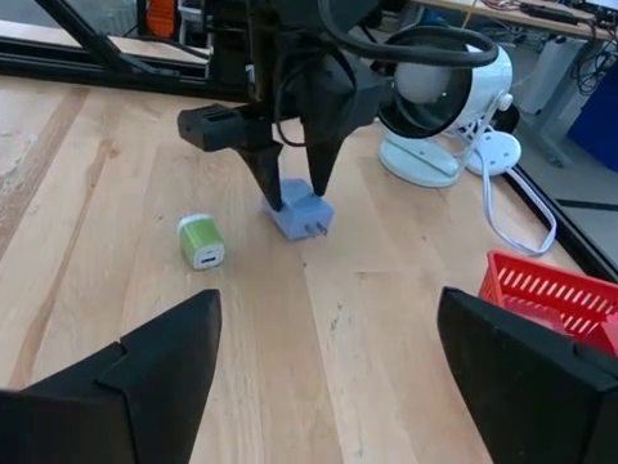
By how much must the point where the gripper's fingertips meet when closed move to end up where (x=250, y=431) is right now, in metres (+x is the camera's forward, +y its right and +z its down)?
(0.133, -0.040, 0.099)

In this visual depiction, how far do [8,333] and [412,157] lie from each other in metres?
0.437

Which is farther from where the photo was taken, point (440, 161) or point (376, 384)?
point (440, 161)

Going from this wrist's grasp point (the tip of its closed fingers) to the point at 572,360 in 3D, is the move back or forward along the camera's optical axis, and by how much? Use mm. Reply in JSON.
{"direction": "back", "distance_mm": 42}

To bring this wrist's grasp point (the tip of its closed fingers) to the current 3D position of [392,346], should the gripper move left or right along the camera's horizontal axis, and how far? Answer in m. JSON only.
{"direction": "right", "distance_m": 0.056}

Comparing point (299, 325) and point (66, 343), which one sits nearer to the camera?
point (66, 343)

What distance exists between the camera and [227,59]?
0.523m

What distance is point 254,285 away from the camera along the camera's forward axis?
32.5 centimetres

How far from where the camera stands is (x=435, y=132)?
415 millimetres

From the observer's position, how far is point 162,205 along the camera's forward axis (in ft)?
1.212

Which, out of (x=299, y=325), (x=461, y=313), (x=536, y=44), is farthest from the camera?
(x=536, y=44)

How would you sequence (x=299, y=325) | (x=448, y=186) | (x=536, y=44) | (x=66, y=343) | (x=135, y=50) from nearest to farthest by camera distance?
(x=66, y=343) → (x=299, y=325) → (x=448, y=186) → (x=135, y=50) → (x=536, y=44)

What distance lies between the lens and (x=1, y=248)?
0.297 m

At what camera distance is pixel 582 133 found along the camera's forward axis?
2.830 m

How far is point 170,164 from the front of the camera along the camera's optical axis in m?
0.418

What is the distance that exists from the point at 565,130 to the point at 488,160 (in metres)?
2.922

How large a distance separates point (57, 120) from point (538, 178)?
255.9cm

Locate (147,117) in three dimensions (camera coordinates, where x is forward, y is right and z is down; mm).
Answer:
(472, -188, -132)

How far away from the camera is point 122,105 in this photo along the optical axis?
0.482m

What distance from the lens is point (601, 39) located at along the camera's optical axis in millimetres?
2109

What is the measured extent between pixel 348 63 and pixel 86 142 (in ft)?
0.959

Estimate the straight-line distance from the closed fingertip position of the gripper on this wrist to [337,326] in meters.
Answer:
0.211

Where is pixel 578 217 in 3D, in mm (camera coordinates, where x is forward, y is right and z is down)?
(2217, 1401, -77)

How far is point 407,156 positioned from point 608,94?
2850 millimetres

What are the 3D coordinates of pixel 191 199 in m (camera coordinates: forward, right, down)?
(0.384, -0.111, -0.031)

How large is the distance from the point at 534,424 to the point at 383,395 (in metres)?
0.222
